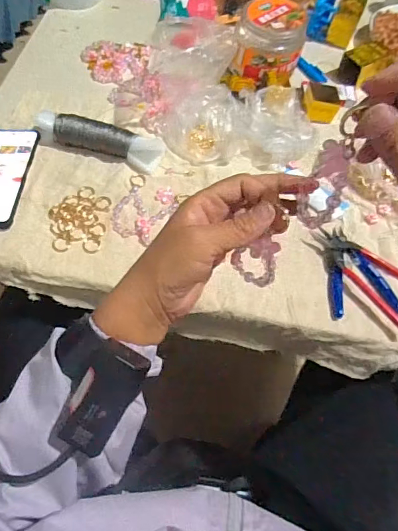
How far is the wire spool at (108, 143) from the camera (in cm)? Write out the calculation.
Endpoints: (35, 118), (162, 158)
Physical size ≈ 18.6 cm
Size in pixels = √((162 − 35)² + (158 − 118)²) = 133 px
Focal length ≈ 420 px
Distance = focal length × physical size / size in pixels = 420 × 18.6 / 133 = 58.7 cm
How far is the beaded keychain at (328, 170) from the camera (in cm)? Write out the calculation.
Endpoints: (366, 97), (308, 227)
Physical size ≈ 9.5 cm
Size in pixels = √((366 − 308)² + (227 − 97)²) = 142 px
Distance = focal length × physical size / size in pixels = 420 × 9.5 / 142 = 28.1 cm
